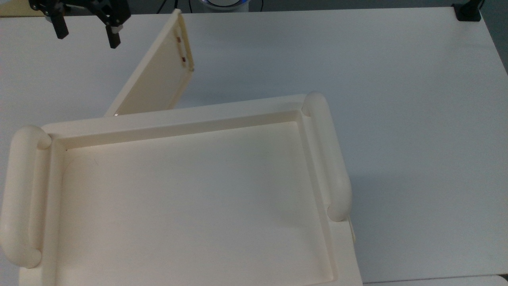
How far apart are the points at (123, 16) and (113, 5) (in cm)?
2.4
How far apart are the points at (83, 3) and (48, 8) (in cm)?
6.9
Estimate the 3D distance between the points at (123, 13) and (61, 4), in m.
0.105
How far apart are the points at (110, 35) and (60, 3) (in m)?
0.088
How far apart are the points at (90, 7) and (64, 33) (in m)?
0.098
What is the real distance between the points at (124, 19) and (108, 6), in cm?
3.3
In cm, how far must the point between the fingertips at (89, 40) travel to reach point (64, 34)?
4.2
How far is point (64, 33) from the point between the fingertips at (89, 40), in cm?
4.3
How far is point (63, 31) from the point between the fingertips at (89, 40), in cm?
4.3
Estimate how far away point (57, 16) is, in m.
0.552
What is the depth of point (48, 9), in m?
0.535
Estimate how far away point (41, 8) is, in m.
0.542
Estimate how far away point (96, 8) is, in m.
0.513
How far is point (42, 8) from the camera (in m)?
0.543
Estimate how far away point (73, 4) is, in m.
0.521
